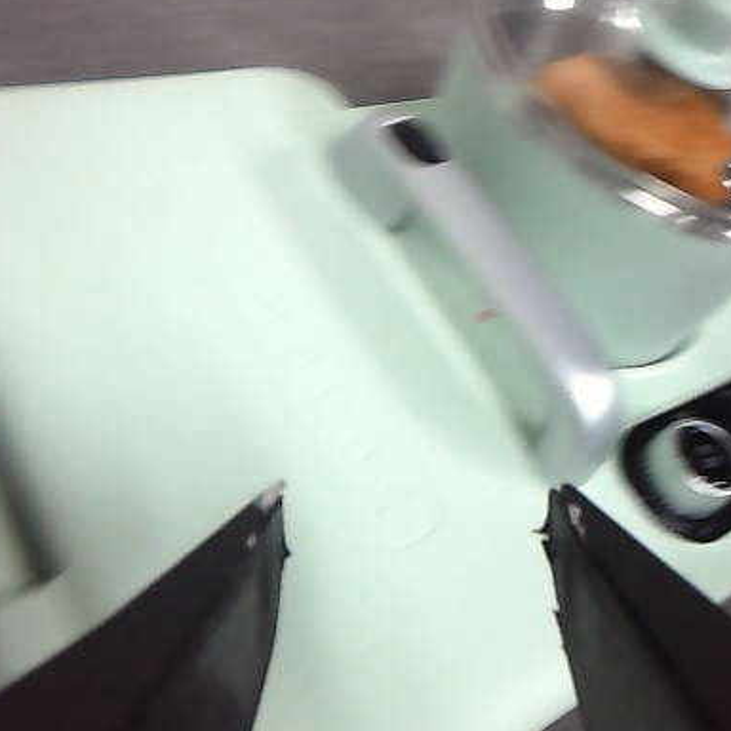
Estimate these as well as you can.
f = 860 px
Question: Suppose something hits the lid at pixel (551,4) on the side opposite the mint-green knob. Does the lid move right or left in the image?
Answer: right

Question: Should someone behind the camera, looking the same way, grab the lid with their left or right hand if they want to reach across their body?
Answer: left

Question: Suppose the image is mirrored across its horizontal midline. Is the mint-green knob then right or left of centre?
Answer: right

